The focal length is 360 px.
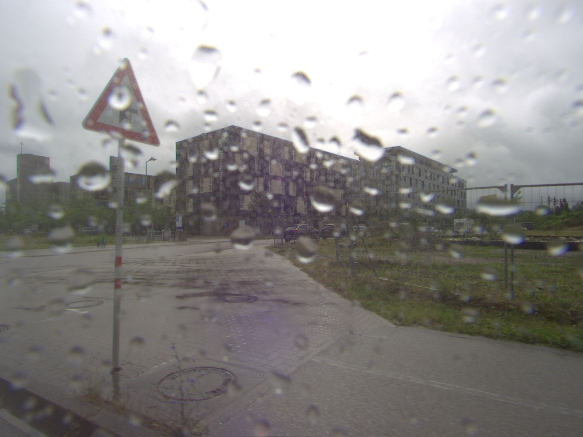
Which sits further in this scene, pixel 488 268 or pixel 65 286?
pixel 488 268

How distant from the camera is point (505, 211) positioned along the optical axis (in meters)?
5.99

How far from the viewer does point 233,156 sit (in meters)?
54.1

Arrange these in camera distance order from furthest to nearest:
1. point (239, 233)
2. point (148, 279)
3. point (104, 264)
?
point (239, 233), point (104, 264), point (148, 279)

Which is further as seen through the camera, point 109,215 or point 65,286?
point 109,215

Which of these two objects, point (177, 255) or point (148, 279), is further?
point (177, 255)

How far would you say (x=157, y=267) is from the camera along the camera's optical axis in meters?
12.5

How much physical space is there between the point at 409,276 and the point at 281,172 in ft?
175

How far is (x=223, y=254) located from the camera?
19943 mm

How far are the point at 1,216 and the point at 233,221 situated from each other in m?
45.4

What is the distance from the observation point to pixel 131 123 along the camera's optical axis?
3373mm

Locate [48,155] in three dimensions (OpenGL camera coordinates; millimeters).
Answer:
(-2027, 505, -2888)

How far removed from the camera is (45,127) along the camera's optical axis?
113 inches

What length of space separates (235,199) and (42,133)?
51.7 metres

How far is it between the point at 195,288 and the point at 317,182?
2506 inches

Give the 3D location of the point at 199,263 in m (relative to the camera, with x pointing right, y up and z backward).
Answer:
(-3.67, -1.73, -14.08)

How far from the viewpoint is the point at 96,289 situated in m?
7.71

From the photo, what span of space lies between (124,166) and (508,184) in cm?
561

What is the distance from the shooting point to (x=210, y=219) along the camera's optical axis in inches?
2258

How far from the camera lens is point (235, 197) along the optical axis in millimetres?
54115

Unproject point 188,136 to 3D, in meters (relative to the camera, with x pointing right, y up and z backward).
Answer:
(-1.07, 0.82, -3.68)

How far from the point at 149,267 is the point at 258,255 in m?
5.80

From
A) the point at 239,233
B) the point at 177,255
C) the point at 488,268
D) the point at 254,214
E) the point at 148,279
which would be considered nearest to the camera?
the point at 148,279
